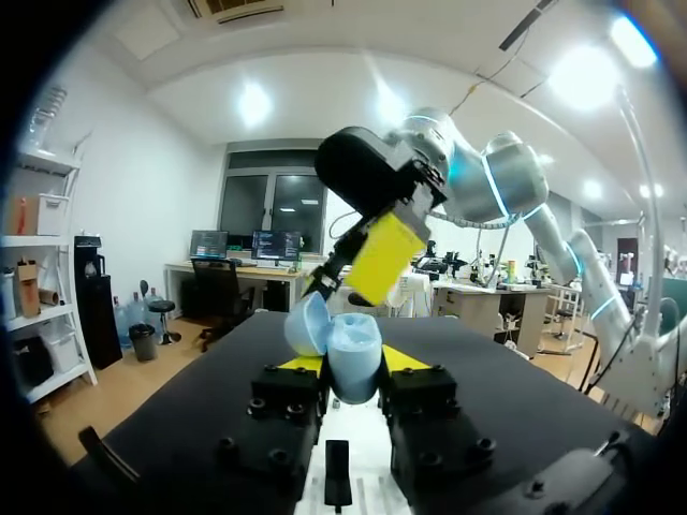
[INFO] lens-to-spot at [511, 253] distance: 2.8 meters.
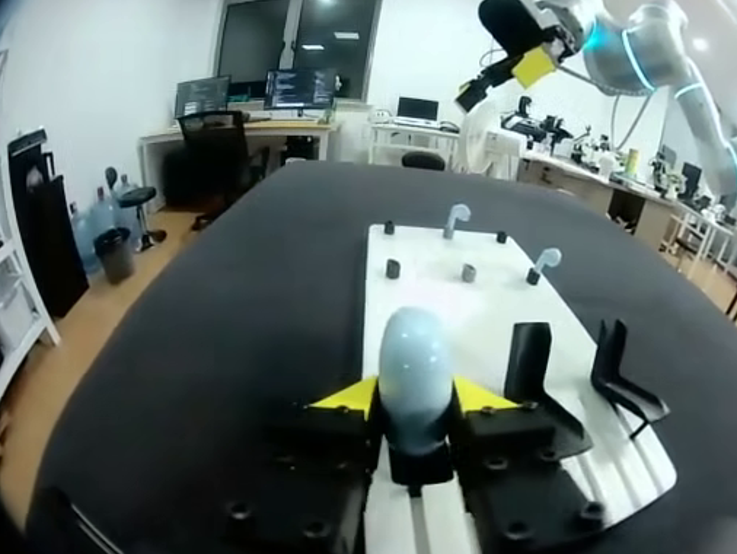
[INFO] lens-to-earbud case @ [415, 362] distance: 0.1 meters.
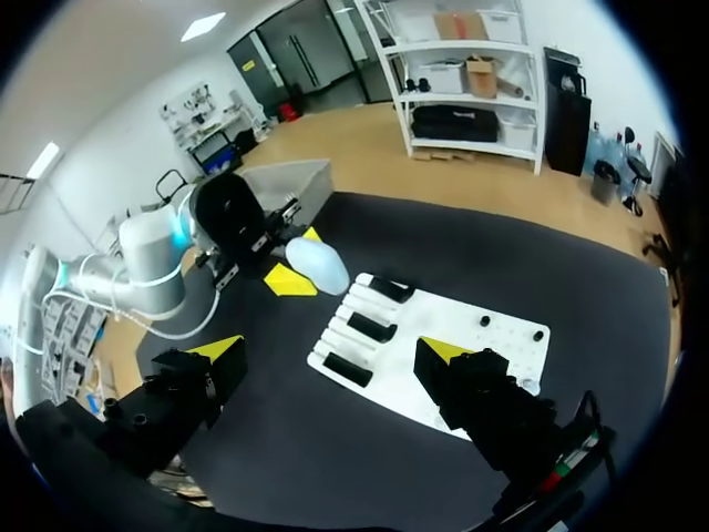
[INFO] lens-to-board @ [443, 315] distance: 0.3 meters.
